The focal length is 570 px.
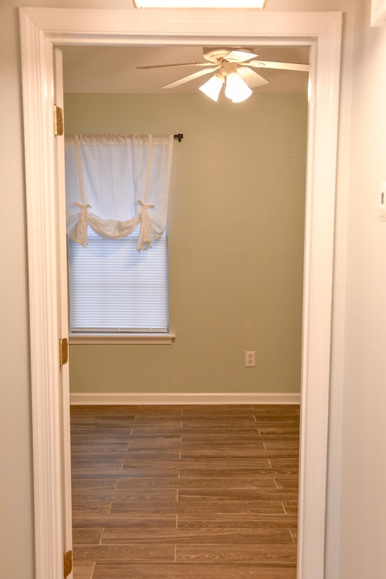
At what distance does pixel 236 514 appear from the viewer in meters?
3.16

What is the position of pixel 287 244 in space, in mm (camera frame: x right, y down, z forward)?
(793, -378, 4785)

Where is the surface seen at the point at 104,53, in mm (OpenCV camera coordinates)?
(-570, -1520, 3674)

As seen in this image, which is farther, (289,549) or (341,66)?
(289,549)

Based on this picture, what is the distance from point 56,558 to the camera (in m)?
2.08

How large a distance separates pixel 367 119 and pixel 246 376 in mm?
3377

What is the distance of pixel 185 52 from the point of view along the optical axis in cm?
364

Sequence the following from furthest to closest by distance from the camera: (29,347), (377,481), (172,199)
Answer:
(172,199) → (29,347) → (377,481)

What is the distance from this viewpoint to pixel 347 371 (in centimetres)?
198

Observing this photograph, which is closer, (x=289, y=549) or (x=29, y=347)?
(x=29, y=347)

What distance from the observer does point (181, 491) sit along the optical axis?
342cm

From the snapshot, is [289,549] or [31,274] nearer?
[31,274]

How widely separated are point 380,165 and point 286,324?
129 inches

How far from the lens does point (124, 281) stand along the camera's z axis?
4.83 meters

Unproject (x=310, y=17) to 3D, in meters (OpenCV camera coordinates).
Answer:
(0.39, -0.90, 1.88)

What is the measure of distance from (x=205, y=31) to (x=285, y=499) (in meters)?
2.56

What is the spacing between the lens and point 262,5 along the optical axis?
5.03ft

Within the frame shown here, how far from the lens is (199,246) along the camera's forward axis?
4.77 m

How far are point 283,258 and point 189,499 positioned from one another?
2235mm

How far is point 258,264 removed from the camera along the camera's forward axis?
4.79 meters

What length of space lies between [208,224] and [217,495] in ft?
7.36

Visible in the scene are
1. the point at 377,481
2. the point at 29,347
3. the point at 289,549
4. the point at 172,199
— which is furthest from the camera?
the point at 172,199

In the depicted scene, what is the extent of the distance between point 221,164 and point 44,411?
3.12 m
